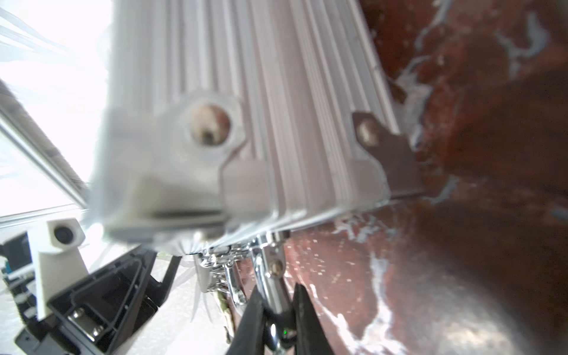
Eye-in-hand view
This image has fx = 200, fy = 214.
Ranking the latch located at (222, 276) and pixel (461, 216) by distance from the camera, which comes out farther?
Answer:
The latch located at (222, 276).
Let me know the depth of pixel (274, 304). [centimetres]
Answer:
7.5 centimetres.
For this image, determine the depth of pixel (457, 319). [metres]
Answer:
0.077 metres.
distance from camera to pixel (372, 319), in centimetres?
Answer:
11.5 centimetres.
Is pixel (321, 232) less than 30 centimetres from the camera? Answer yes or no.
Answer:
Yes.
